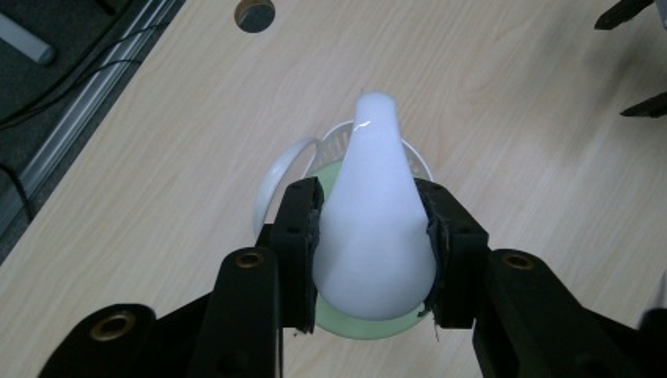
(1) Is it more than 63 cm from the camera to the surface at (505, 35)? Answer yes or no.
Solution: no
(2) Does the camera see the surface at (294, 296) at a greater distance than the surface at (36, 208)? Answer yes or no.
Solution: no
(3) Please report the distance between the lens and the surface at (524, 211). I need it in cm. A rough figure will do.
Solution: 35 cm
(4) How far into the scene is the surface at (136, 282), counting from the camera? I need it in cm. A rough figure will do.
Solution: 37 cm
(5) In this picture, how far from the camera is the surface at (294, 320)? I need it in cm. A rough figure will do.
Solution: 8 cm
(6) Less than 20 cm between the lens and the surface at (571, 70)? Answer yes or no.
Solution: no
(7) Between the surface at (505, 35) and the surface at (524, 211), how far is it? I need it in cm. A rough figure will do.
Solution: 20 cm
